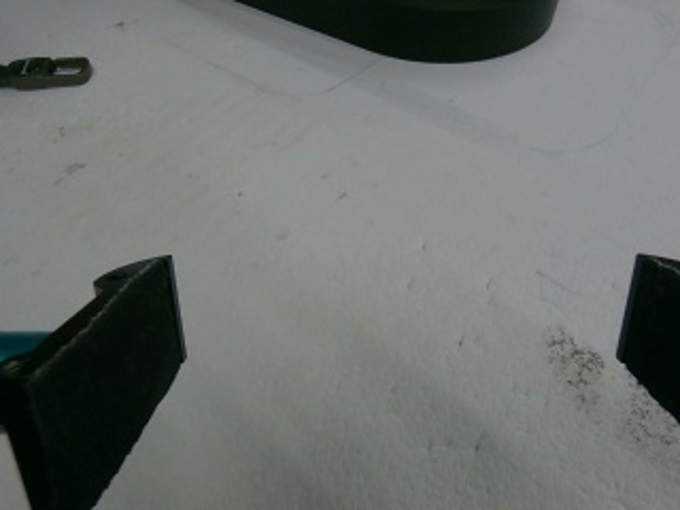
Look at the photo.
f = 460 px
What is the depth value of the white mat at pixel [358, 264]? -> 175 mm
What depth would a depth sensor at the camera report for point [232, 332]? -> 159 mm
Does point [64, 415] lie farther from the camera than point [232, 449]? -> no
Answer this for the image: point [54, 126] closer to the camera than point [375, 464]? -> no
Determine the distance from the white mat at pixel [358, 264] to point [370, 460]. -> 70 mm
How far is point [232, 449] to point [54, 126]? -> 199 mm
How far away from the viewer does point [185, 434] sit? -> 138 mm
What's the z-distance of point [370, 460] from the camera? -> 131 mm
